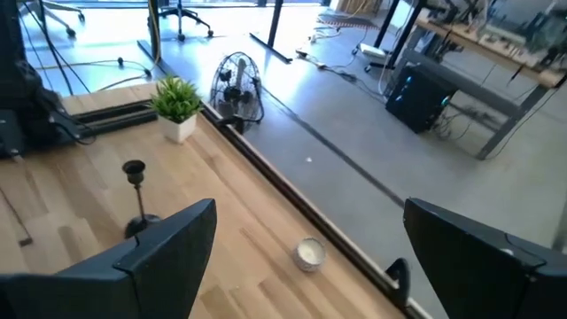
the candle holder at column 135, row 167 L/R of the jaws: left
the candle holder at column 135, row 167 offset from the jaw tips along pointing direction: 30.6 cm
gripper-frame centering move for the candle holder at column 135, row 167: left: 24.6 cm; down: 10.8 cm
